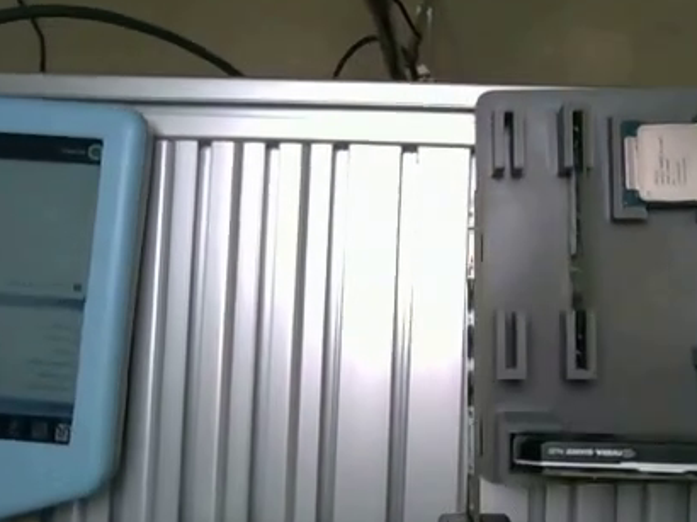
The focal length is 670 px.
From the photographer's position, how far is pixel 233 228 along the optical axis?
0.398m

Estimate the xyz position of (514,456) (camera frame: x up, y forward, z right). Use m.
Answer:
(-0.095, 0.314, 0.080)

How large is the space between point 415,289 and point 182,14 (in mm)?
1155

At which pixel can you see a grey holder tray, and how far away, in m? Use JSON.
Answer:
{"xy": [662, 327], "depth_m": 0.348}

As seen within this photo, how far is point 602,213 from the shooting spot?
0.357 meters

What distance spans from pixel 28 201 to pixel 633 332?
1.105 feet

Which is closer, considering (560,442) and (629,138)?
(560,442)

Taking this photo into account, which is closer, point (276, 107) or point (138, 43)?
point (276, 107)

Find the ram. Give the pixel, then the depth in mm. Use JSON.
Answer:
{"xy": [572, 233], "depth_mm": 352}

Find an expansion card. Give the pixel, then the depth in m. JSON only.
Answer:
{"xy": [628, 456], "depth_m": 0.276}

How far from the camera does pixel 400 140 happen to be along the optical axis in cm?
38.6

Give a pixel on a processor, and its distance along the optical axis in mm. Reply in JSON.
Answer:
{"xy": [667, 164], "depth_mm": 341}

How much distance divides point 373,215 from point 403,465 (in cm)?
14.2

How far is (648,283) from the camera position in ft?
1.150

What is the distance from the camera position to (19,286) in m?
0.378

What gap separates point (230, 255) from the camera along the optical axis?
39.6 centimetres

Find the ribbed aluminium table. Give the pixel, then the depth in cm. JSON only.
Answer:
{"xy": [305, 327], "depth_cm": 38.5}

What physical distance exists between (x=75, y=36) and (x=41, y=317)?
117.9 cm

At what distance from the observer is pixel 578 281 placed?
35.4 cm

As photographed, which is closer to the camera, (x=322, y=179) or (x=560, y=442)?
(x=560, y=442)

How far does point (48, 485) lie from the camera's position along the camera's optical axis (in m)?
0.358

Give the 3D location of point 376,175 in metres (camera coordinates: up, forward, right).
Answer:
(0.049, 0.388, 0.017)
